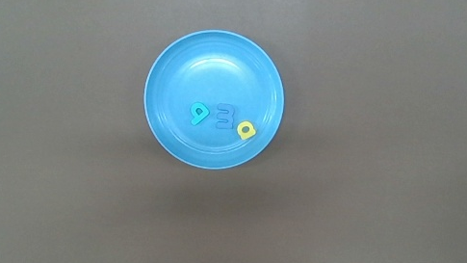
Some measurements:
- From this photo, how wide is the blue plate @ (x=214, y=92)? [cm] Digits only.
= 19.6
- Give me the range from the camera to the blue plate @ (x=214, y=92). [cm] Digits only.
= 54.5
